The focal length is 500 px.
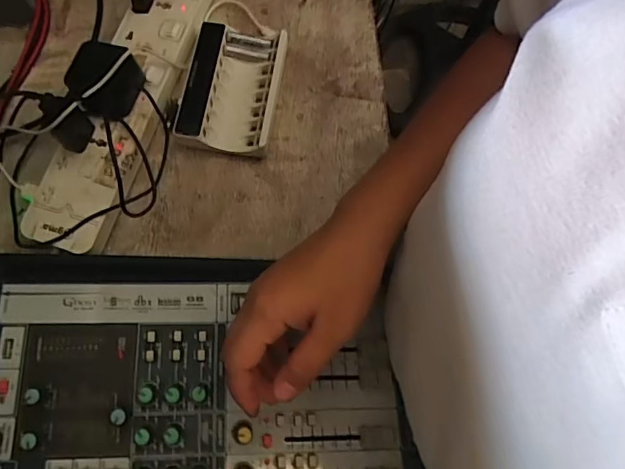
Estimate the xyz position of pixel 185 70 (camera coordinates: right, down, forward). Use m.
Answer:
(-0.121, -0.155, 0.456)

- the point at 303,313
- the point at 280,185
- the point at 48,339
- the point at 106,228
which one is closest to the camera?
the point at 303,313

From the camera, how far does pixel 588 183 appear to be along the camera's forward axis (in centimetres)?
17.4

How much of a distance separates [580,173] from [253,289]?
0.582 ft

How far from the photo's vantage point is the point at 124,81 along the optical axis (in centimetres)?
39.4

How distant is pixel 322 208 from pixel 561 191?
0.913ft

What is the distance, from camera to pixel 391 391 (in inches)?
14.35

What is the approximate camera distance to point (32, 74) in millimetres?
463

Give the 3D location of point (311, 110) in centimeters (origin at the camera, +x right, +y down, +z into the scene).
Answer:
(-0.2, -11.6, 46.6)

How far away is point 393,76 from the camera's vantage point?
137.3cm

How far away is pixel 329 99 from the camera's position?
1.548 ft

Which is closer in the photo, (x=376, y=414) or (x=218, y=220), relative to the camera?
(x=376, y=414)

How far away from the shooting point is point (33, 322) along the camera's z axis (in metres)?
0.330

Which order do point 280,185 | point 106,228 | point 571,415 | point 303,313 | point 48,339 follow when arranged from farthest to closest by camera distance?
point 280,185
point 106,228
point 48,339
point 303,313
point 571,415

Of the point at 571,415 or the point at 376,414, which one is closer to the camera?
the point at 571,415

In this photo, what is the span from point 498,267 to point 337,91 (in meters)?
0.321

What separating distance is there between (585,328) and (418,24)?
137.3 cm

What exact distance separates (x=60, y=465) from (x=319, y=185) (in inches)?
11.22

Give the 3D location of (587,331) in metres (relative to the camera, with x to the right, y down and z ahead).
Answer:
(0.084, 0.029, 0.170)

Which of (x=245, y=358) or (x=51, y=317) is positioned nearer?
(x=245, y=358)

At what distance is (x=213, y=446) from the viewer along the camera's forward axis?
0.335 meters

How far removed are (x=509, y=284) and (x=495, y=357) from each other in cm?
2.7

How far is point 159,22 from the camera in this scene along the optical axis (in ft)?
1.466
